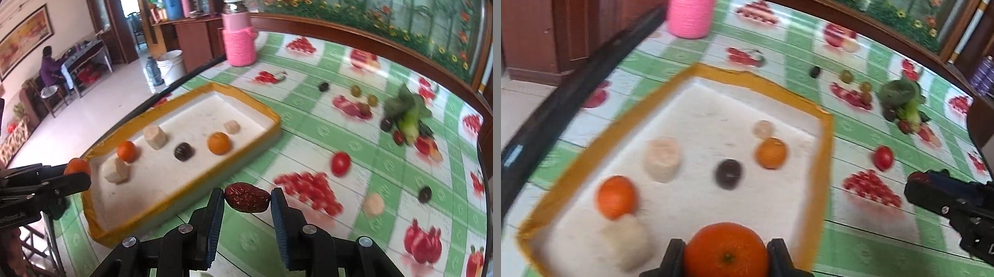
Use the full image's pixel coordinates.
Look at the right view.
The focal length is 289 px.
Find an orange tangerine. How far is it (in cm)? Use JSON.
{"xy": [725, 264], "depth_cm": 10.0}
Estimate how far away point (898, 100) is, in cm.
44.1
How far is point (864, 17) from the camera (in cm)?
108.5
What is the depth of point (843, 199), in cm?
29.7
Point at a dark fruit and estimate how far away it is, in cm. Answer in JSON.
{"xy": [728, 173], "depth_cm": 25.9}
